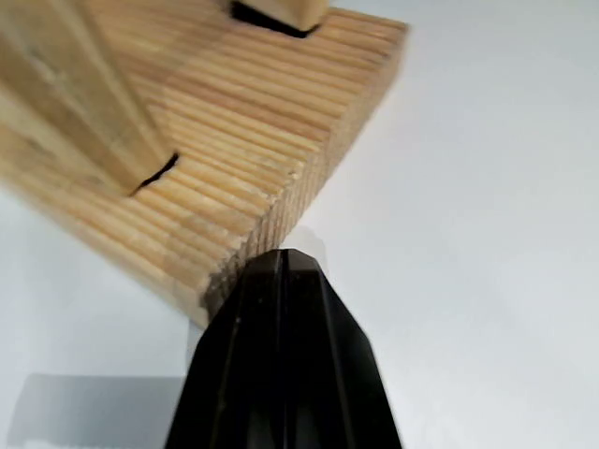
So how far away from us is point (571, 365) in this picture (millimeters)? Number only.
84
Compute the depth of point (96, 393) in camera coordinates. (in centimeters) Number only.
8.4
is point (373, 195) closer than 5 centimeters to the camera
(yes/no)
No
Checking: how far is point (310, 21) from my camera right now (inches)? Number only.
5.1
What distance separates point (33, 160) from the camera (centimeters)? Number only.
10.6
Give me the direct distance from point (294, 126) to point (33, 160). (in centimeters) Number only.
9.9
